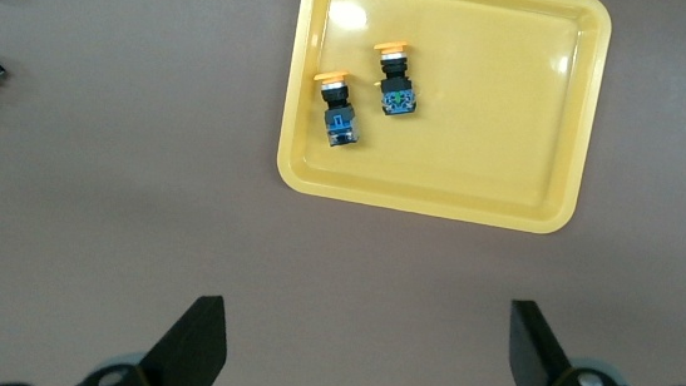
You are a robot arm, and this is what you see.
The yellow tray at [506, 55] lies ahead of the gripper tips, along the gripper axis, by 398 mm.
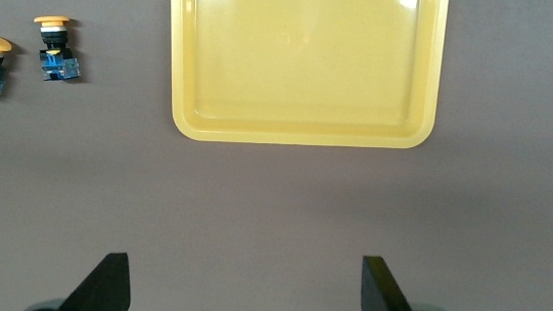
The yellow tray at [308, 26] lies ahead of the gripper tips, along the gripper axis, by 359 mm.
